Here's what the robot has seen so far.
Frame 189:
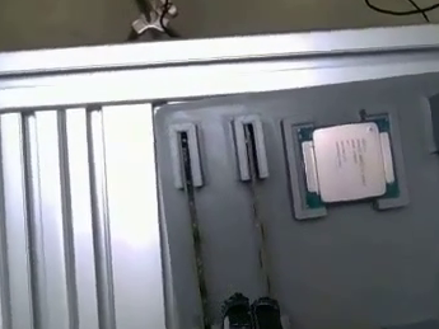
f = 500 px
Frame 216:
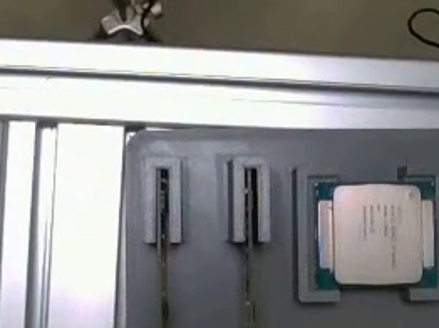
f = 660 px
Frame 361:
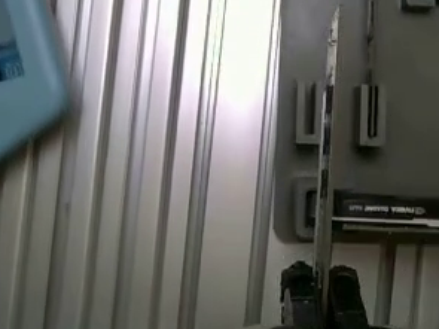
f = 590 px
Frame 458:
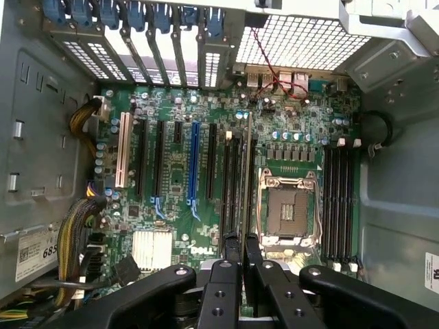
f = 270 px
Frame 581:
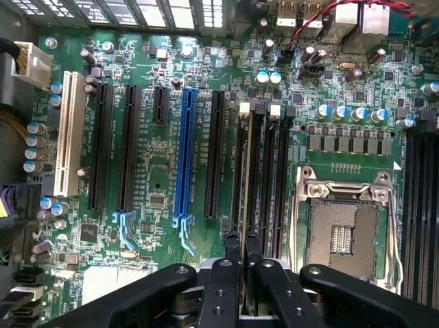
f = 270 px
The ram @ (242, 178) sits 0.19 metres from the camera.
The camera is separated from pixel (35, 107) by 0.20 metres.
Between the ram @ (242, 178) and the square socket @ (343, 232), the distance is 0.08 metres.
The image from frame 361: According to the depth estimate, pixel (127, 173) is 0.36 metres from the camera.
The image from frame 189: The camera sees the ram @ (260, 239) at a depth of 0.29 metres.
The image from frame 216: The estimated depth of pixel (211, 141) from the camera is 0.29 metres.
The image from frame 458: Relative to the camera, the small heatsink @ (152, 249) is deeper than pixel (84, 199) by 0.06 metres.
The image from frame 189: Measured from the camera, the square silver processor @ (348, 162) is 0.28 metres away.
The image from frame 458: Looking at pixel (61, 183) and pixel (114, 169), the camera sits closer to pixel (61, 183).
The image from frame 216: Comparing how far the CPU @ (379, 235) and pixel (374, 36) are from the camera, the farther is pixel (374, 36).
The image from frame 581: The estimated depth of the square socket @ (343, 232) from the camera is 0.19 metres.
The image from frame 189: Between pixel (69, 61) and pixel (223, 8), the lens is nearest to pixel (69, 61).
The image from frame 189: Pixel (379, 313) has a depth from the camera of 0.29 metres.
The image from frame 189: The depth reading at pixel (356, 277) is 0.29 metres.
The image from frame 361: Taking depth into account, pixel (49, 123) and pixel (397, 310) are 0.23 metres apart.
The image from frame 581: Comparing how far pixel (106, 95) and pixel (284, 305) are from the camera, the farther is pixel (106, 95).
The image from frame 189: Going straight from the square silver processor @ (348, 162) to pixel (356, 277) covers 0.07 metres.
